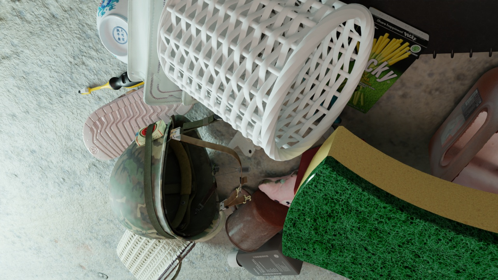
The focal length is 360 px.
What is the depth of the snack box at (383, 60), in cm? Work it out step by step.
Edges: (400, 20), (358, 110)
Real size ≈ 13.6 cm
Size in pixels = √((400 − 358)² + (110 − 20)²) = 99 px
Distance = focal length × real size ÷ size in pixels = 360 × 13.6 ÷ 99 = 49.5 cm
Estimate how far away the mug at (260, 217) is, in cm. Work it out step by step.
Edges: (234, 246), (280, 203)
Real size ≈ 12.4 cm
Size in pixels = √((280 − 234)² + (246 − 203)²) = 63 px
Distance = focal length × real size ÷ size in pixels = 360 × 12.4 ÷ 63 = 70.9 cm
